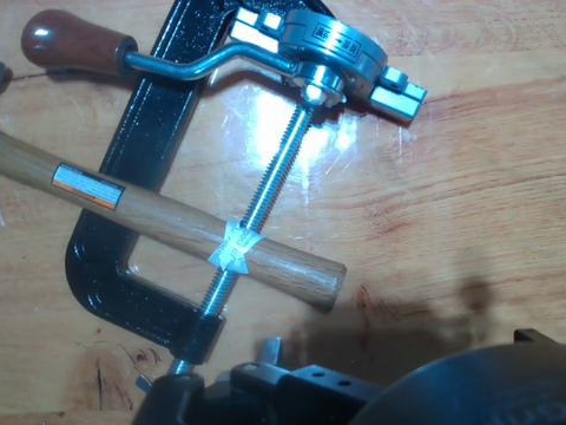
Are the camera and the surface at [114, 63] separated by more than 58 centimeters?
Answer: No
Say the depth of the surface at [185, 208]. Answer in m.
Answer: Roughly 0.390 meters
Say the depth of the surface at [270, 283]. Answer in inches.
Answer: Roughly 15.1 inches
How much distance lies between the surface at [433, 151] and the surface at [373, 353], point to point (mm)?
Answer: Roughly 169 millimeters
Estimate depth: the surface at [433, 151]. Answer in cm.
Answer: Roughly 42.1 centimeters
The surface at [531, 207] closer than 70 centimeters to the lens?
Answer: Yes
